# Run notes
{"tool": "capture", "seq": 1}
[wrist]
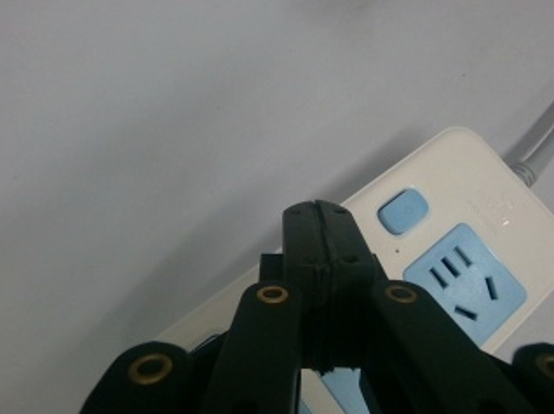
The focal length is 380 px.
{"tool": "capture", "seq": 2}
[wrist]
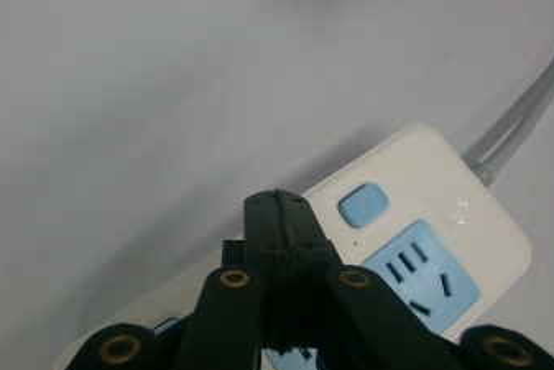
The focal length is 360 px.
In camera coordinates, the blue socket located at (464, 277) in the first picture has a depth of 13.0 cm.
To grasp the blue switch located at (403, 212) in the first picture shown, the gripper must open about 1.2 cm.
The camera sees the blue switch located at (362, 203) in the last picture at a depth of 13.0 cm.
